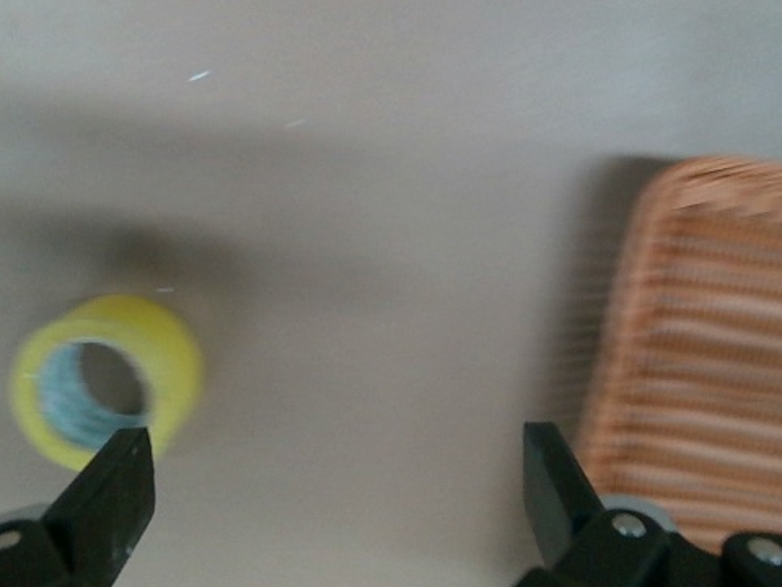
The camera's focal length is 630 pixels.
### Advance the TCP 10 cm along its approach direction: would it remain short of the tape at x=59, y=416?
Yep.

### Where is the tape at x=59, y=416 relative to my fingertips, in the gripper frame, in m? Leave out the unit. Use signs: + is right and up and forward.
-0.200, -0.109, 0.243

